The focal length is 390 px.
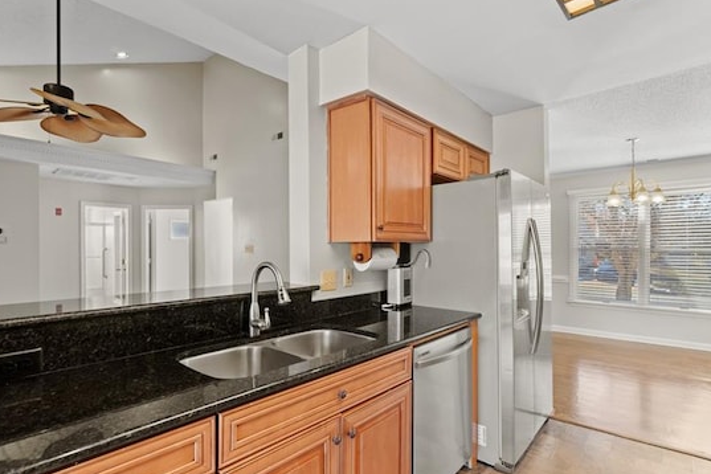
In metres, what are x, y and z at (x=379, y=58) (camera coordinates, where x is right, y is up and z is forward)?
(0.14, 0.98, 2.19)

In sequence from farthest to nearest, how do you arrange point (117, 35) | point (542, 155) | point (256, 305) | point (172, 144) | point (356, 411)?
point (172, 144)
point (117, 35)
point (542, 155)
point (256, 305)
point (356, 411)

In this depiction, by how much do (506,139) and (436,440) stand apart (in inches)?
98.3

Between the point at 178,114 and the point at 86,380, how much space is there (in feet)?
20.0

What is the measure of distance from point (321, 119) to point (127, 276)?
6.20 metres

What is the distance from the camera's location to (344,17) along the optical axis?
6.74 ft

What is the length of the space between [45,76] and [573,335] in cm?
820

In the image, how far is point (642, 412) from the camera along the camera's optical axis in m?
2.95

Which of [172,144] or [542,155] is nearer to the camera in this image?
[542,155]

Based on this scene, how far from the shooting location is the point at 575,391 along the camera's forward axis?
3414 mm

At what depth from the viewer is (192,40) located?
2355mm

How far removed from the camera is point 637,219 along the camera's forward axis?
206 inches

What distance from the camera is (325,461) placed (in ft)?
4.47

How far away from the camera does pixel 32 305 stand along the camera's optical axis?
1.64m

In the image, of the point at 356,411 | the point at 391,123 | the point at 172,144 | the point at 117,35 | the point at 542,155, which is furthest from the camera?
the point at 172,144

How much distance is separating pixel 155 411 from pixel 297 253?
4.39 ft

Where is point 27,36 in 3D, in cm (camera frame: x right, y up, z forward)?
(-328, 200, 417)

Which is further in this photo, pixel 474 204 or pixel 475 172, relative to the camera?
pixel 475 172

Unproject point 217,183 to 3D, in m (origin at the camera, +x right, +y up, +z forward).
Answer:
(-2.12, 0.82, 6.19)

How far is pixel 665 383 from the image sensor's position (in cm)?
357

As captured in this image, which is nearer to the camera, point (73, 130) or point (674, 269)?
point (73, 130)

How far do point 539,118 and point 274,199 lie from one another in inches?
122

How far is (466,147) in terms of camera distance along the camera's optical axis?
118 inches
